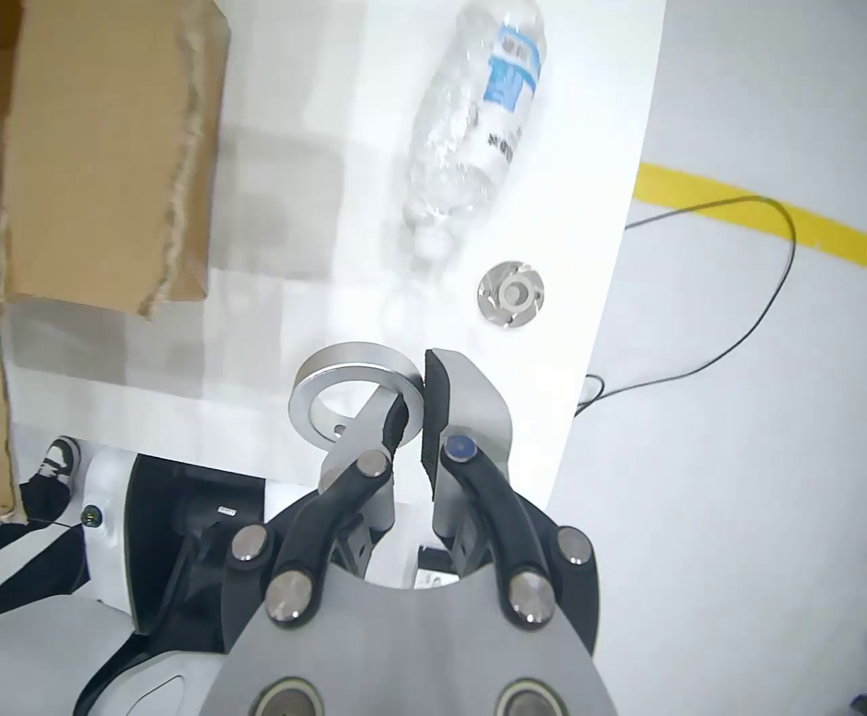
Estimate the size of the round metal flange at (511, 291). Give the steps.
True size: about 5.8 cm
Endpoints: (511, 261), (511, 327)
Apparent size = 327 - 261 = 66 px
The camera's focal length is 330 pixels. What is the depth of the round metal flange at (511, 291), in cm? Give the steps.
Distance = focal length * true size / apparent size = 330 * 5.8 / 66 = 29.0 cm
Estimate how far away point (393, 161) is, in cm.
27.5
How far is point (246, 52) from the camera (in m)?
0.262
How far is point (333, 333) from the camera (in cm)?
30.2
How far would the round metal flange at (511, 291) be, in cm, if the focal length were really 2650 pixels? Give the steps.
Distance = focal length * true size / apparent size = 2650 * 5.8 / 66 = 232.9 cm
